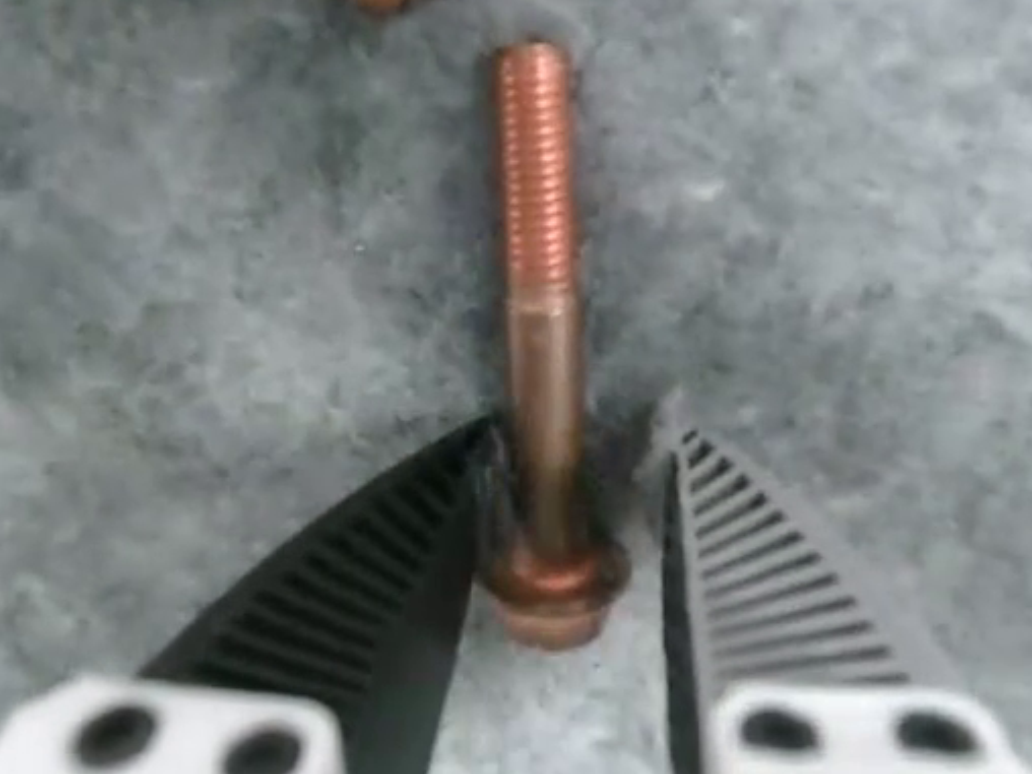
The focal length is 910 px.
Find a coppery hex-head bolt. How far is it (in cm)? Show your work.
Location: (557, 582)
Edge pixels: (556, 47), (556, 649)
Size in the image = 649 - 47 = 602 px
Actual size ≈ 7.1 cm
Depth = focal length * actual size / size in the image = 910 * 7.1 / 602 = 10.7 cm
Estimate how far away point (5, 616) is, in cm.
14.3
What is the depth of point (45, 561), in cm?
13.9
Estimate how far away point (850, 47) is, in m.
0.101
